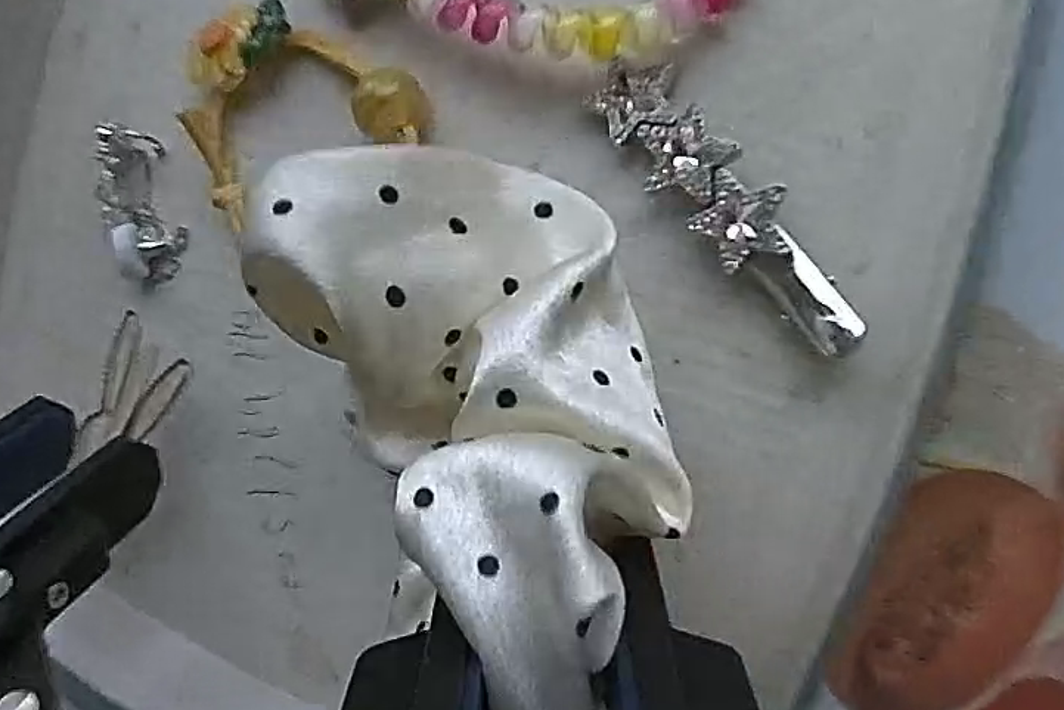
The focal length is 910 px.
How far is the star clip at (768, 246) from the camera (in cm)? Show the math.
True span ≈ 6.1 cm
Endpoints: (609, 76), (858, 342)
Span in pixels = √((858 − 609)² + (342 − 76)²) = 364 px
Depth = focal length × true span ÷ span in pixels = 910 × 6.1 ÷ 364 = 15.2 cm
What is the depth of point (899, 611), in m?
0.150
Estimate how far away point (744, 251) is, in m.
0.144
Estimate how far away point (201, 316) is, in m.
0.184
